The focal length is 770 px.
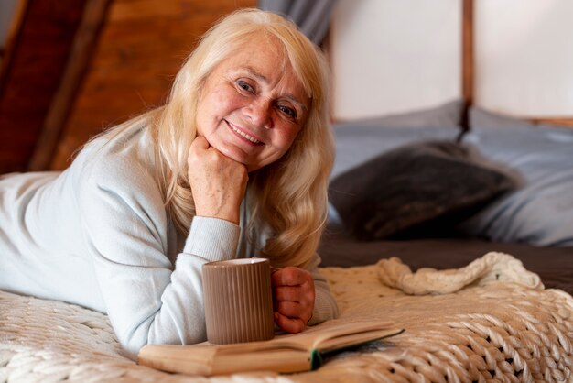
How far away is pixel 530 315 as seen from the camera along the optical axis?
4.24 ft

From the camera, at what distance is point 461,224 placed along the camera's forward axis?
233 cm

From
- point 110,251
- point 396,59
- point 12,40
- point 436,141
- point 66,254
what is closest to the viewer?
point 110,251

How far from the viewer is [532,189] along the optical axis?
7.34 ft

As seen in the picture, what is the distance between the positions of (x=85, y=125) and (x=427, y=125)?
222 centimetres

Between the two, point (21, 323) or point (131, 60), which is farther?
point (131, 60)

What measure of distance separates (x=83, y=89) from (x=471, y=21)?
2339 millimetres

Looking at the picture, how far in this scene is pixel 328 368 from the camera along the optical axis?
945mm

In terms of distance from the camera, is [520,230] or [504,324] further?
[520,230]

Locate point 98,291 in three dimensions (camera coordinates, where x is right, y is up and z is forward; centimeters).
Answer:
(-34, -18, 139)

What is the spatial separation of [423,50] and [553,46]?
559 millimetres

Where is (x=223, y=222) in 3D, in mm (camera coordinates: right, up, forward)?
(-99, -48, 1207)

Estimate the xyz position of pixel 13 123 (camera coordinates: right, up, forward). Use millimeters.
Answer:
(-1503, 375, 4211)

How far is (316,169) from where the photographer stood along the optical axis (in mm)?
1493

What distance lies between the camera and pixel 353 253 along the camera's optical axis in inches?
81.5

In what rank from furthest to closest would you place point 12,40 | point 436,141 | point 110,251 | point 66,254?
point 12,40 > point 436,141 > point 66,254 > point 110,251

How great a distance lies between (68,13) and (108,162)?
119 inches

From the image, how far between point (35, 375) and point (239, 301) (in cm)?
27

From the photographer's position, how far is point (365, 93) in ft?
11.0

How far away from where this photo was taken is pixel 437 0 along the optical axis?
3086 mm

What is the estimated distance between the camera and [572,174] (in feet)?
7.26

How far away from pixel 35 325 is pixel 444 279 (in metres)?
0.79
